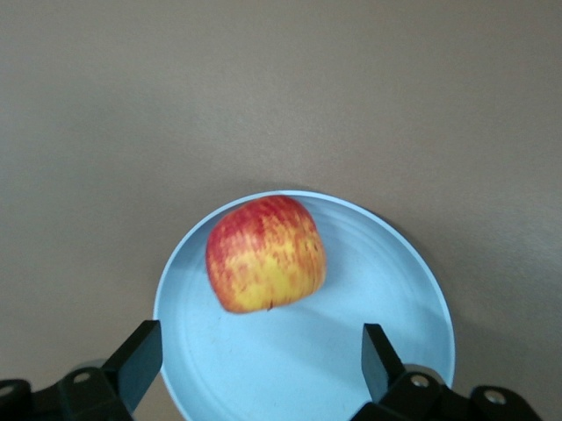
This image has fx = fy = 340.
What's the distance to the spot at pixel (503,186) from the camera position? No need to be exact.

about 208 millimetres

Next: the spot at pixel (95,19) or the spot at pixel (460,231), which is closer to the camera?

the spot at pixel (460,231)

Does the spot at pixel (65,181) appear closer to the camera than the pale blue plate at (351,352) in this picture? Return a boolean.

false

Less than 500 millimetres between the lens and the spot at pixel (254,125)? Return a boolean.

true

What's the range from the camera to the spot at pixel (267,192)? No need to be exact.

about 238 millimetres

